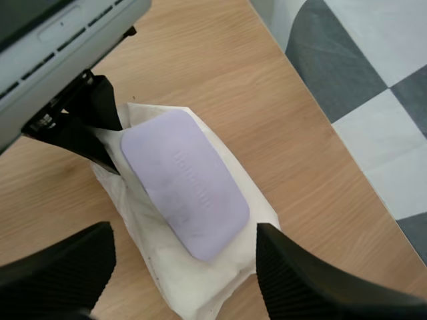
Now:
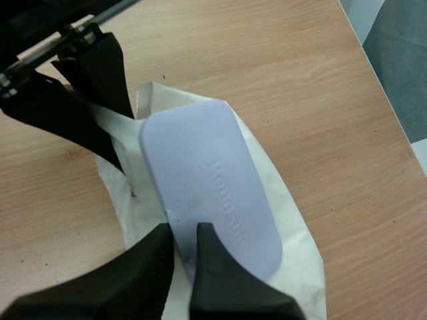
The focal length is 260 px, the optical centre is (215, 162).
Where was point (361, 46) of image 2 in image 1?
[284, 54]
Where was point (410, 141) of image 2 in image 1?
[331, 122]
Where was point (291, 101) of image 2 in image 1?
[238, 103]
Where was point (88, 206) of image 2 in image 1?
[90, 210]
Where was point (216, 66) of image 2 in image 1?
[175, 83]
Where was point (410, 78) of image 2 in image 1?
[322, 75]
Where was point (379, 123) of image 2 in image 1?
[306, 111]
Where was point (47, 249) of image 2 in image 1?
hidden
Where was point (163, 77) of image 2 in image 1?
[133, 97]
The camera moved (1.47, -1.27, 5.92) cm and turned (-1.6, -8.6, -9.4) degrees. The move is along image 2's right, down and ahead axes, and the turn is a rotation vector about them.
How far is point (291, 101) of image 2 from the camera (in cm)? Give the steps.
In image 1: (238, 103)
Lens distortion: small
Without the rotation = (238, 103) rotated by (1.6, 8.6, 9.4) degrees = (289, 102)
Shift in x = 289 - 291 = -2 px, too small to triangulate
Depth ~ 26.3 cm
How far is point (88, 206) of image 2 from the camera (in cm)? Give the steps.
In image 1: (90, 210)
Lens distortion: small
Without the rotation = (90, 210) rotated by (1.6, 8.6, 9.4) degrees = (130, 183)
Shift in x = 130 - 88 = 42 px
Pixels from centre = 130 - 215 = -85 px
Depth = (focal length * move right - pixels from centre * move ahead) / shift = (260 * 1.47 - (-85) * 5.92) / 42 = (382.2 - (-503.2)) / 42 = 885.4 / 42 = 21.1 cm
